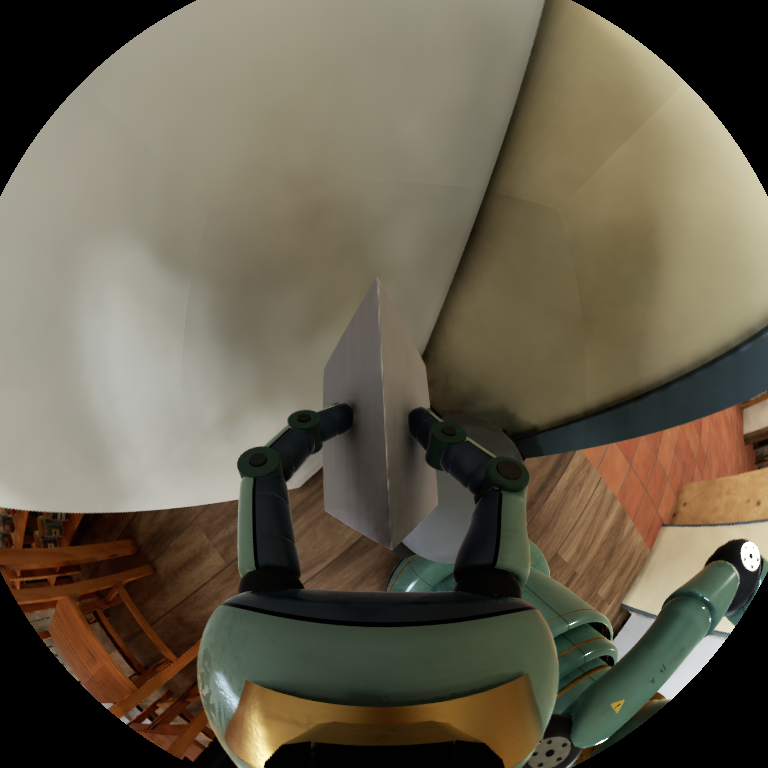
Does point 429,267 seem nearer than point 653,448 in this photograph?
Yes

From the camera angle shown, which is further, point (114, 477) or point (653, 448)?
point (653, 448)

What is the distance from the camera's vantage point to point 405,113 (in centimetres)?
8.0

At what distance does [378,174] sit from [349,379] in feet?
0.380

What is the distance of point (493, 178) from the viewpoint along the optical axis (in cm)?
18.2

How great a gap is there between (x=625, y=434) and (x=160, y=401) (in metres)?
0.470

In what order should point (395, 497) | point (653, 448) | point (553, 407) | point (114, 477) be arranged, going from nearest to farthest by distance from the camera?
point (395, 497)
point (114, 477)
point (553, 407)
point (653, 448)

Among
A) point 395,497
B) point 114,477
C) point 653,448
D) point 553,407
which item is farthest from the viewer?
point 653,448

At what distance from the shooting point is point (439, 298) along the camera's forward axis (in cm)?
36.3

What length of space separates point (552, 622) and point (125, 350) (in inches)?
20.46

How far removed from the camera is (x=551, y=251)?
19.7 centimetres

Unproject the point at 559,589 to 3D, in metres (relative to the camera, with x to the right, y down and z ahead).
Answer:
(0.317, 0.371, 0.281)

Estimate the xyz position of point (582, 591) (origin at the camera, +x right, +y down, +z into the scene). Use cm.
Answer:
(78.4, 82.0, 55.6)

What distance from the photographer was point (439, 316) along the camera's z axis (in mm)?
437

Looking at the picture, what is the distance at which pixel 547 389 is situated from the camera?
337 mm

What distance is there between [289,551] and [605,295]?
29.7 centimetres

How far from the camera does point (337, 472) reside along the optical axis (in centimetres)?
10.0

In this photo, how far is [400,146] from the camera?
99 millimetres

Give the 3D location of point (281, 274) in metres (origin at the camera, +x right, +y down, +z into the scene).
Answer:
(-0.055, -0.059, 0.123)

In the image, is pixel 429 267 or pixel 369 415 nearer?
pixel 369 415

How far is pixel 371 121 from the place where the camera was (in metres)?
0.076

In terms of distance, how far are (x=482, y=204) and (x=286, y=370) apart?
26.2cm

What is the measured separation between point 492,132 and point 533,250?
13.0cm
